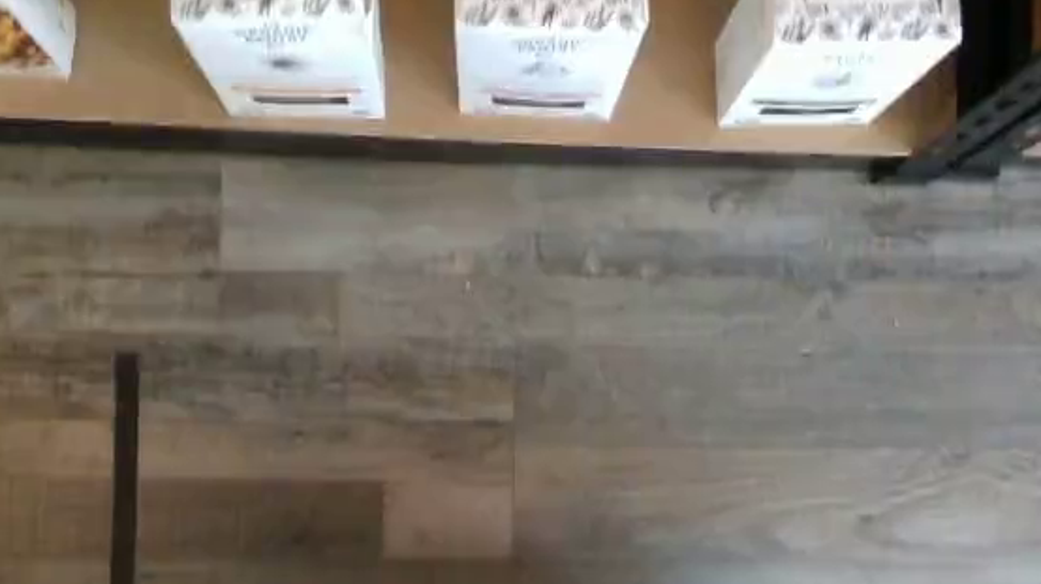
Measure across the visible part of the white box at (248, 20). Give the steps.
True size ≈ 12.6 cm
Endpoints: (173, 20), (378, 20)
Size in the image = 378 - 173 = 205 px
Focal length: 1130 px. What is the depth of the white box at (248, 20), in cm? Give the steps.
Distance = focal length · true size / size in the image = 1130 · 12.6 / 205 = 69.5 cm
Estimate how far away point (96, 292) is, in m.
0.936
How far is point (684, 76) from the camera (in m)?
0.902
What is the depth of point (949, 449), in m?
0.957
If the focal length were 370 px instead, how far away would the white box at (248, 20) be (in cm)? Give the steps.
Distance = focal length · true size / size in the image = 370 · 12.6 / 205 = 22.7 cm
